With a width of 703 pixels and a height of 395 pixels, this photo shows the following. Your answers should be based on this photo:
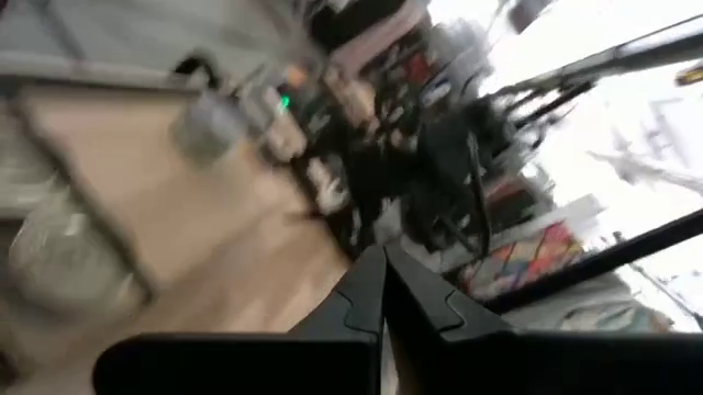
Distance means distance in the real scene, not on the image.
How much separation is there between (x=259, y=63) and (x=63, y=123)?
3224 mm

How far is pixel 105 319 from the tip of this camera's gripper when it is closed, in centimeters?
36.1

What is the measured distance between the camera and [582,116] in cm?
431.3

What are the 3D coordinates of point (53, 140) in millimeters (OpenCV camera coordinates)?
(-335, -66, 392)

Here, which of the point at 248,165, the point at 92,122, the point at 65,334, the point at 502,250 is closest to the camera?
the point at 65,334

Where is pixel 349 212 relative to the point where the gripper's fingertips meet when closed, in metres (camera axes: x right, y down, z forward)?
(-0.020, 0.010, 0.775)

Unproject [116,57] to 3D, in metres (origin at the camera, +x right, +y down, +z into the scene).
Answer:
(-1.200, -0.725, 1.785)

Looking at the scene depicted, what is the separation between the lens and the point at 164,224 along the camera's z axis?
17.96 inches

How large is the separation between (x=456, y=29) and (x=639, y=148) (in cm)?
245.2

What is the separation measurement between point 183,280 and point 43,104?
0.257m

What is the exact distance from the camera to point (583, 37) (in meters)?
3.523

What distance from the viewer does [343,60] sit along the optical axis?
4.988m

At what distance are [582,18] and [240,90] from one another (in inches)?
153.15

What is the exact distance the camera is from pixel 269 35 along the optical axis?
3.877 meters

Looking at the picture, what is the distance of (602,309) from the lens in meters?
2.686

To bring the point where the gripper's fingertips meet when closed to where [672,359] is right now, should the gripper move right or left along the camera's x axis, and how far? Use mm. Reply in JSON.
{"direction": "right", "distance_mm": 22}

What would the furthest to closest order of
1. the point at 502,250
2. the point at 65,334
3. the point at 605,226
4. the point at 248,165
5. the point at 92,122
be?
the point at 502,250 > the point at 605,226 > the point at 248,165 > the point at 92,122 > the point at 65,334

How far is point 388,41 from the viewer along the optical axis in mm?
4787

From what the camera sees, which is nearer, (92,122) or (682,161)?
(92,122)

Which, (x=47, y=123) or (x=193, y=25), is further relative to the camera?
(x=193, y=25)

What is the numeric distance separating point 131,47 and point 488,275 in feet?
12.592

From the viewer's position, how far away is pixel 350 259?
2.899 ft

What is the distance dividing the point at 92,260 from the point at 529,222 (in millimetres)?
4907

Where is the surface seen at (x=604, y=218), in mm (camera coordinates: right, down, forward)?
(2827, 208, 3971)

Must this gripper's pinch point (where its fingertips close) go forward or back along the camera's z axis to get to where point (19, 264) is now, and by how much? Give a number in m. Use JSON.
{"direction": "forward", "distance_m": 0.200}

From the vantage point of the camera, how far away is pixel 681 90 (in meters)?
2.863

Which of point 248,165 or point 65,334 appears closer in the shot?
point 65,334
